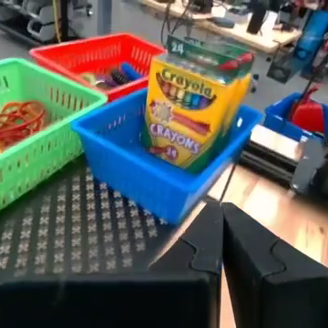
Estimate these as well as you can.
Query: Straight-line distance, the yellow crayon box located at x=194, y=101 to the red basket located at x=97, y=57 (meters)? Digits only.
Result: 0.194
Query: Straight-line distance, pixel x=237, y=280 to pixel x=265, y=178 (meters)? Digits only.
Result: 0.482
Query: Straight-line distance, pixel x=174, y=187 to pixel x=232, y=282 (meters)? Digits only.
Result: 0.123
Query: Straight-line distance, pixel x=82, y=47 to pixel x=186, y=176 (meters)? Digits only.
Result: 0.209
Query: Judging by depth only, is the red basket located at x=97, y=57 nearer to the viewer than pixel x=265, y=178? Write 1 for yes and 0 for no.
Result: 1
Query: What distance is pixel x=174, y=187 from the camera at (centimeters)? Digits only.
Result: 20.3
